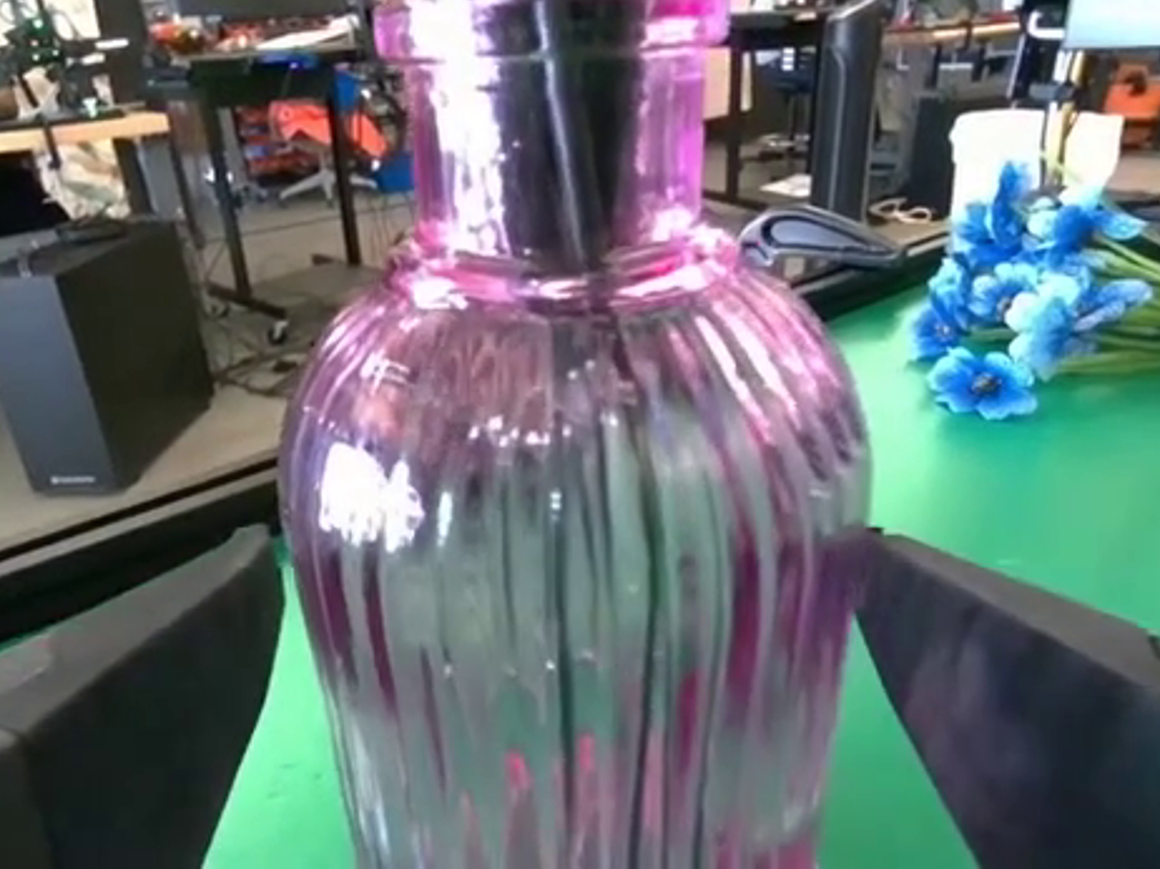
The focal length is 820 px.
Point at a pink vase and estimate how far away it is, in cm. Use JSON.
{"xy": [576, 458], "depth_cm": 6.9}
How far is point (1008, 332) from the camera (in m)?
0.310
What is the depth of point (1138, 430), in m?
0.252
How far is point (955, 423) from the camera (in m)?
0.268
